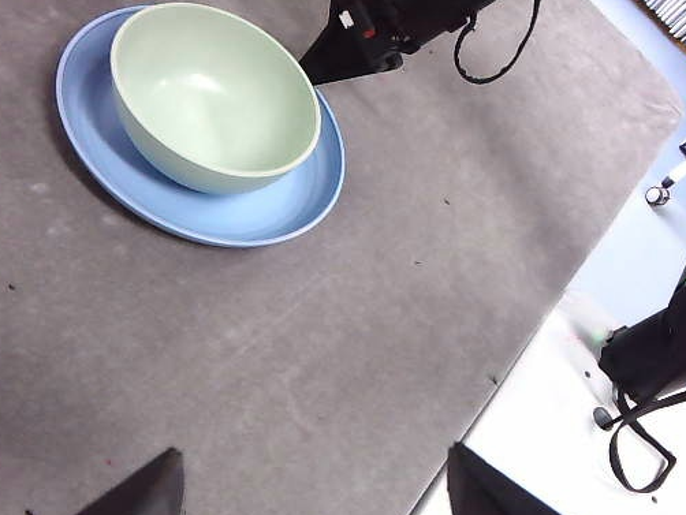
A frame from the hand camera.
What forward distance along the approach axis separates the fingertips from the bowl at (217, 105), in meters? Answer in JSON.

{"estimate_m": 0.38}

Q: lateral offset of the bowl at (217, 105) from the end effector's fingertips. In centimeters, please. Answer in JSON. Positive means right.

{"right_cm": -7}

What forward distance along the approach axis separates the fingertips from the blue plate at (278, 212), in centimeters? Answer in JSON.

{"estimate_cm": 34}

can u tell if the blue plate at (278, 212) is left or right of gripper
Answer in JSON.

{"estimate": "left"}

